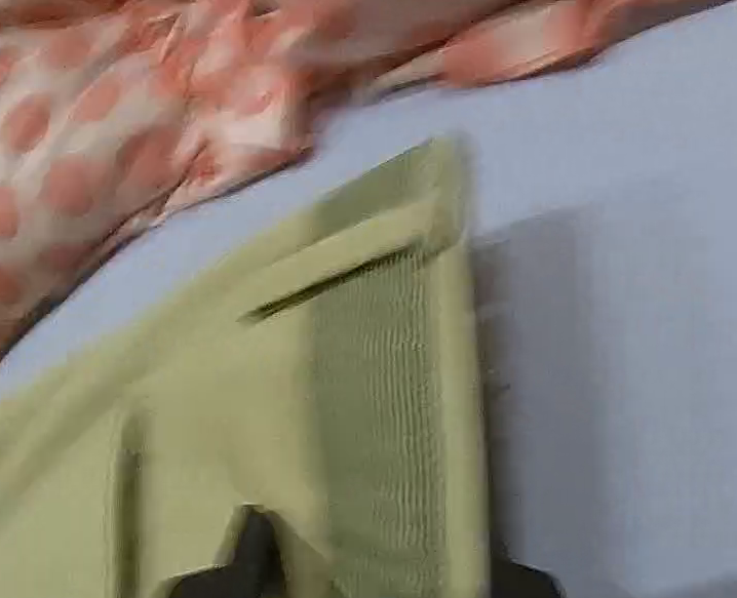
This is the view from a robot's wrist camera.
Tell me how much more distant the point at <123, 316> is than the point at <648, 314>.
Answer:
Approximately 12.4 centimetres
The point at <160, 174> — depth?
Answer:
Approximately 27.2 centimetres
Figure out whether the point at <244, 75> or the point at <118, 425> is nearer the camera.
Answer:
The point at <118, 425>
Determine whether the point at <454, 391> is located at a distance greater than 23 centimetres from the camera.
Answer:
No
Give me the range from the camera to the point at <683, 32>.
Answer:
Approximately 16.0 centimetres
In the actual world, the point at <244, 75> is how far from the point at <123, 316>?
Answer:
Approximately 11.2 centimetres
